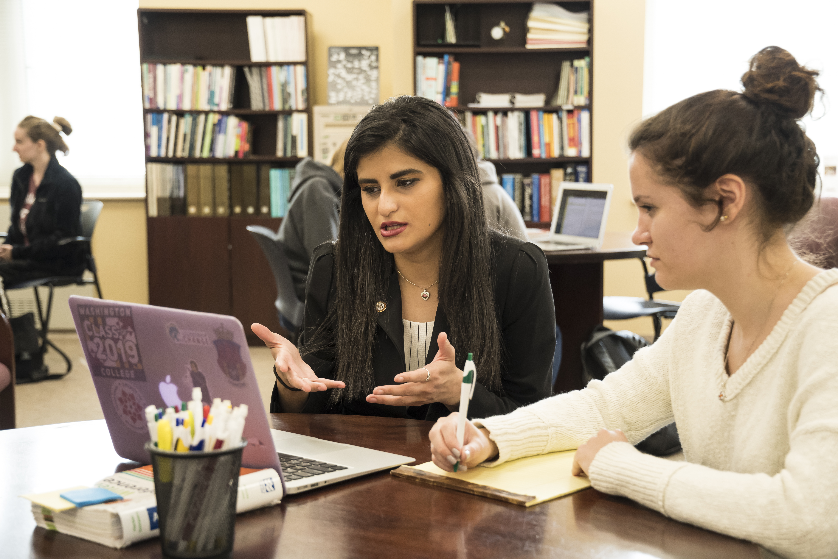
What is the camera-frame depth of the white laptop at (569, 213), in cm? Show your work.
Edges: (530, 234), (604, 234)
True size parallel to the image plane ≈ 30.4 cm
Size in the image = 604 - 530 = 74 px
Focal length ≈ 750 px
Distance = focal length × true size / size in the image = 750 × 30.4 / 74 = 308.1 cm
